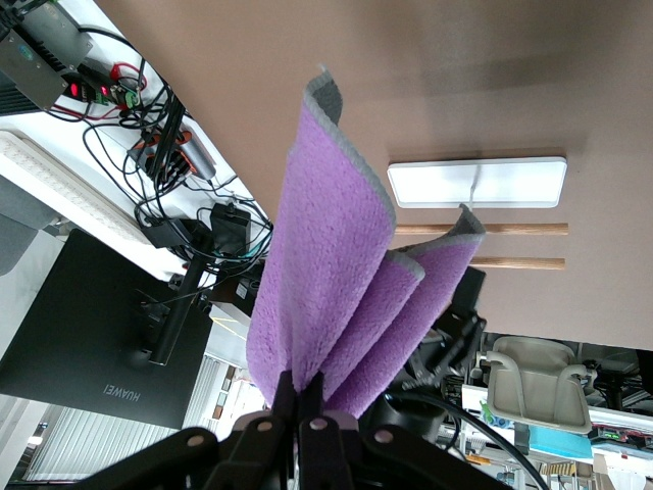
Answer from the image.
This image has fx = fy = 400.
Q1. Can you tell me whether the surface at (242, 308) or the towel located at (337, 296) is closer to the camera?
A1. towel located at (337, 296)

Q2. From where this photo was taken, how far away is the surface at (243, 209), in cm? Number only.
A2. 84.7

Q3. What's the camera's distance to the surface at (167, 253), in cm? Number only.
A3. 108.9

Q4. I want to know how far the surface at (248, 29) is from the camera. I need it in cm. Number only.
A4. 44.6

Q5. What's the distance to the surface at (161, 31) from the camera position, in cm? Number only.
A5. 47.4

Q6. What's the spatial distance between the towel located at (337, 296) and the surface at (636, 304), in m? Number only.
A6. 0.879

